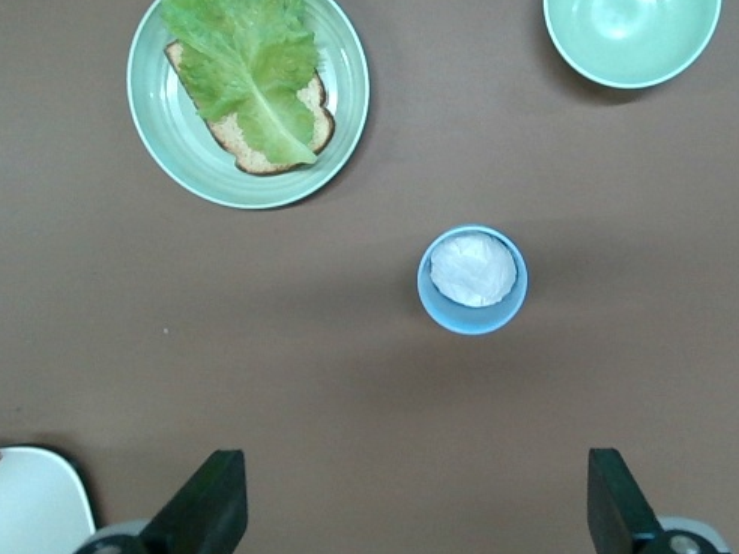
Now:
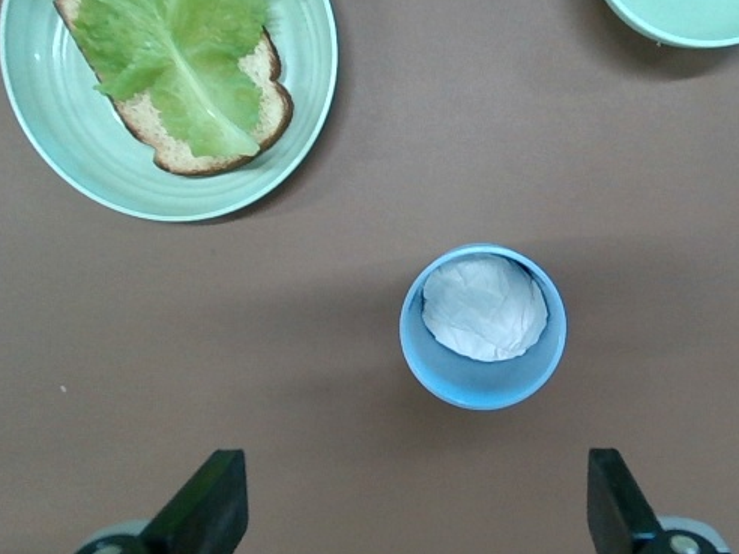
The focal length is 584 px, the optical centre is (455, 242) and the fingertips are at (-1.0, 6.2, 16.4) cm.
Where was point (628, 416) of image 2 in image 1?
[585, 356]
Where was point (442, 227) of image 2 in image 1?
[443, 212]
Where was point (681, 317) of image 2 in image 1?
[618, 279]
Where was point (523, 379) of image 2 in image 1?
[501, 317]
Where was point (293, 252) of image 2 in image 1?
[335, 231]
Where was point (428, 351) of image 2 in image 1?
[436, 299]
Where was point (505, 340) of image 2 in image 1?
[488, 291]
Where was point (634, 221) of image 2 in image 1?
[583, 208]
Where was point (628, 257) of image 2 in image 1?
[578, 234]
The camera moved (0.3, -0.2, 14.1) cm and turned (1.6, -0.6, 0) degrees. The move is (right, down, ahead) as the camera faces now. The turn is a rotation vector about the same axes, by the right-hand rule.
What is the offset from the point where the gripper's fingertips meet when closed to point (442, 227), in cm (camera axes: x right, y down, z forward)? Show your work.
Match in image 1: (443, 212)
Lens distortion: small
Without the rotation = (443, 212) rotated by (-1.6, 0.6, 0) degrees = (449, 228)
Disparity in x = 449 - 442 = 7 px, too small to triangulate
Depth by eye ≈ 37.4 cm
Right of the camera = (x - centre x) * depth / focal length = (442 - 455) * 37.4 / 584 = -0.8 cm
Down from the camera = (y - centre y) * depth / focal length = (227 - 242) * 37.4 / 584 = -1.0 cm
Offset = (right, down, depth) - fingertips = (-0.8, -1.0, 37.4) - (-1.0, 6.2, 16.4) = (0.2, -7.2, 21.0) cm
Between the fingers? no
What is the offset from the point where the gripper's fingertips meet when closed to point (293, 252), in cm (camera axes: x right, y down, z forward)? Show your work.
Match in image 1: (335, 231)
Lens distortion: small
Without the rotation = (335, 231) rotated by (-1.6, 0.6, 0) degrees = (341, 247)
Disparity in x = 341 - 293 = 48 px
Pixels from centre = 341 - 455 = -114 px
Depth = (focal length * move right - pixels from centre * move ahead) / disparity = (584 * 0.3 - (-114) * 14.1) / 48 = (175.2 - (-1607.4)) / 48 = 1782.6 / 48 = 37.1 cm
Right of the camera = (x - centre x) * depth / focal length = (293 - 455) * 37.1 / 584 = -10.3 cm
Down from the camera = (y - centre y) * depth / focal length = (252 - 242) * 37.1 / 584 = 0.6 cm
Offset = (right, down, depth) - fingertips = (-10.3, 0.6, 37.1) - (-1.0, 6.2, 16.4) = (-9.3, -5.6, 20.7) cm
Between the fingers? no
